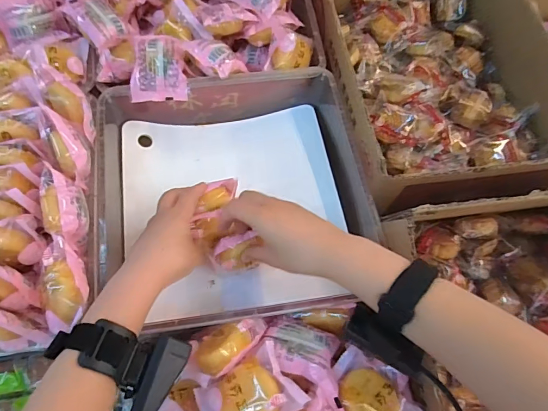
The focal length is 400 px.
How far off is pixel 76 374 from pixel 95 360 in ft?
0.05

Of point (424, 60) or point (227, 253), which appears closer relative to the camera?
point (227, 253)

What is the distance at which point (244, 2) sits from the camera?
1.678 ft

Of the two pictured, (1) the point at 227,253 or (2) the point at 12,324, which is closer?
(2) the point at 12,324

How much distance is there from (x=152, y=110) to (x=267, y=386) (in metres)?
0.40

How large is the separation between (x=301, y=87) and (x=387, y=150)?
14.5 centimetres

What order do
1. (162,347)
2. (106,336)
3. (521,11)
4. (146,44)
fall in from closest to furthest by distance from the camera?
1. (106,336)
2. (162,347)
3. (146,44)
4. (521,11)

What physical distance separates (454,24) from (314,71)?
11.29 inches

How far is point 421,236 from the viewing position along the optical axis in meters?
0.51

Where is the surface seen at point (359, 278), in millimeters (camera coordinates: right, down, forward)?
(72, 62, 347)

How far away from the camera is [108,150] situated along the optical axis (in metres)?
0.50

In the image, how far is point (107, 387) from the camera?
291 millimetres

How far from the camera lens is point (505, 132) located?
1.749 ft

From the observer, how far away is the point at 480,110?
1.904 ft

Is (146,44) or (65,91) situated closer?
(65,91)

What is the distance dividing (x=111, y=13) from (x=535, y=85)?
0.57 meters

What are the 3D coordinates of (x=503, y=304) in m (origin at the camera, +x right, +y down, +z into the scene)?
(0.258, 0.112, 0.472)

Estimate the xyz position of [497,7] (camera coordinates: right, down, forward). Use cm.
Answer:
(32.3, -28.7, 60.6)

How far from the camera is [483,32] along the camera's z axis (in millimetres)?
638

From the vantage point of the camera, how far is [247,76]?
517mm

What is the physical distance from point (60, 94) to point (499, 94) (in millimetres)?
597

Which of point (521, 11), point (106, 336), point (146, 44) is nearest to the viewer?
point (106, 336)

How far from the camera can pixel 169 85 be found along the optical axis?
1.614 ft
